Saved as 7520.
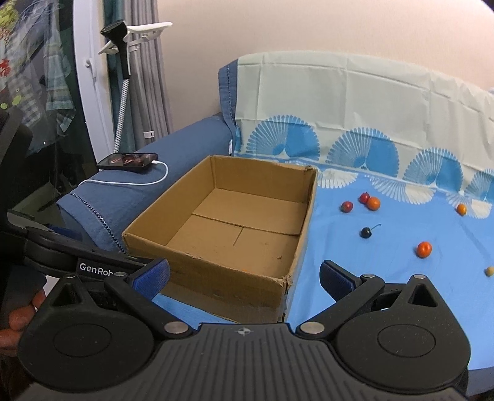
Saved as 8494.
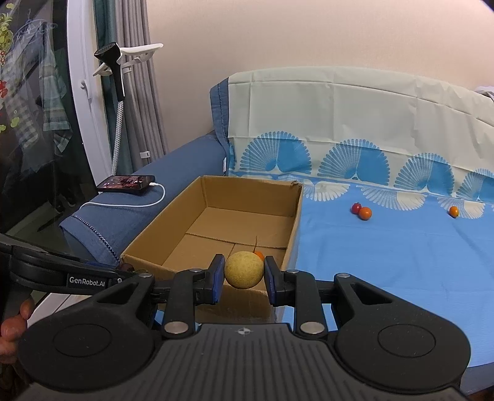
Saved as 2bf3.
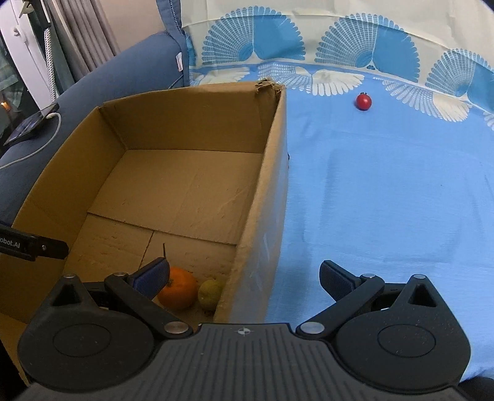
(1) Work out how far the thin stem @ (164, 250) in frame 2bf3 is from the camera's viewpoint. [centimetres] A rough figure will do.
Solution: 25
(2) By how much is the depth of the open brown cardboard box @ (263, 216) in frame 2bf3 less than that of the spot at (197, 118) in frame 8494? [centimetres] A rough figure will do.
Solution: 99
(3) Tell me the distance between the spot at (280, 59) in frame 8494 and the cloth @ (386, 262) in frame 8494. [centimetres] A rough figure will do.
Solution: 85
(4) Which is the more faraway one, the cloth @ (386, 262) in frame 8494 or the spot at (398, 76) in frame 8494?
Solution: spot at (398, 76) in frame 8494
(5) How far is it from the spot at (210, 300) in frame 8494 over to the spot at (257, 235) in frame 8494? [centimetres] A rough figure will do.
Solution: 47
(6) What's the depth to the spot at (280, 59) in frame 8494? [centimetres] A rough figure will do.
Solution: 82
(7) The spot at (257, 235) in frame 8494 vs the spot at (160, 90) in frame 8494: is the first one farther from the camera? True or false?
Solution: False
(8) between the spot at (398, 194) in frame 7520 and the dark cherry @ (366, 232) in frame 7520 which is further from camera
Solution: spot at (398, 194) in frame 7520
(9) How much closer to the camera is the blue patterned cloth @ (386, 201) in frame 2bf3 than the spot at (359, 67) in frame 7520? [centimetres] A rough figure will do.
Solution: 35
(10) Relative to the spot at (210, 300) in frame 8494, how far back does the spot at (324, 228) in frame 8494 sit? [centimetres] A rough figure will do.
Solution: 51
